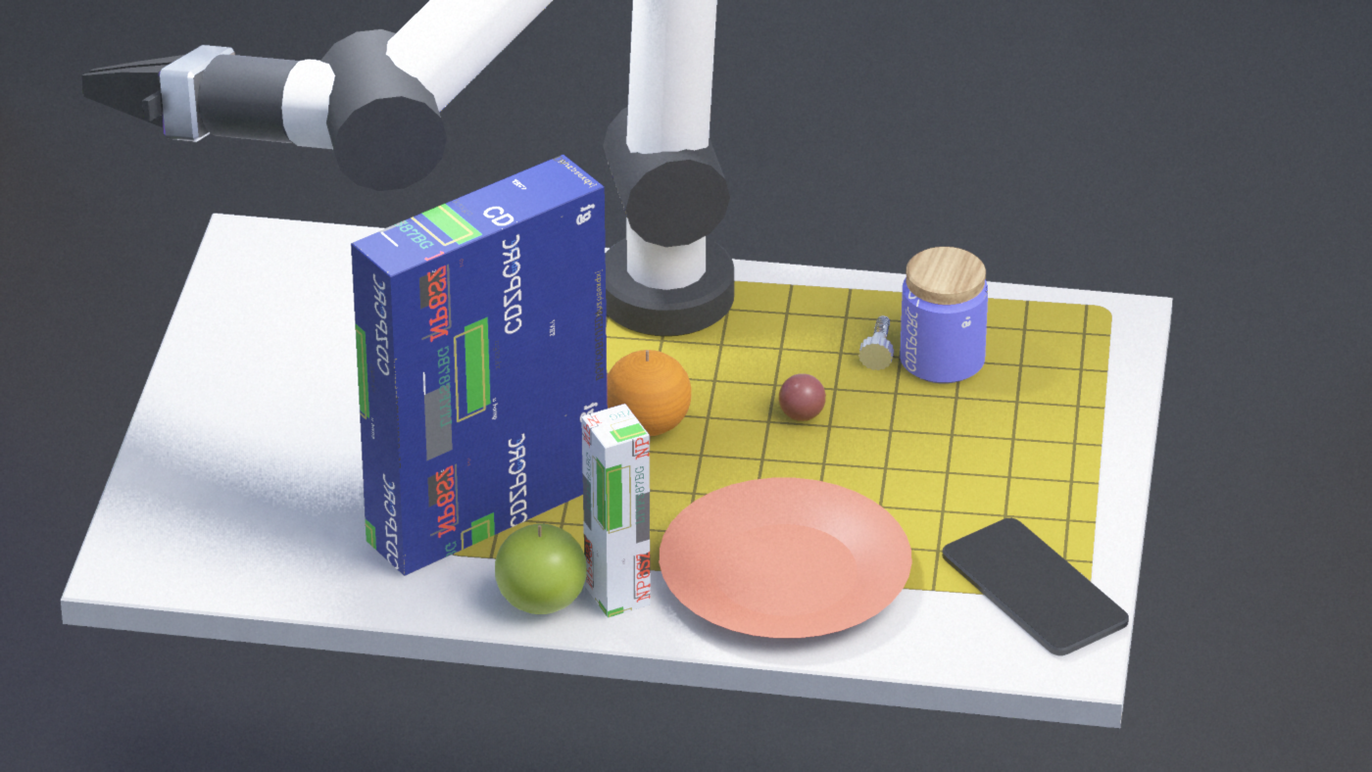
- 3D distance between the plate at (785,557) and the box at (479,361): 0.30 m
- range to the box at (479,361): 3.90 m
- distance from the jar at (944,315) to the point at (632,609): 0.40 m
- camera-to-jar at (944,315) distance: 4.13 m
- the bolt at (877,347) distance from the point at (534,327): 0.38 m
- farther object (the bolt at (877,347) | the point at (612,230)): The point at (612,230)
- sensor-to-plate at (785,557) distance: 3.99 m
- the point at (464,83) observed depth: 3.91 m
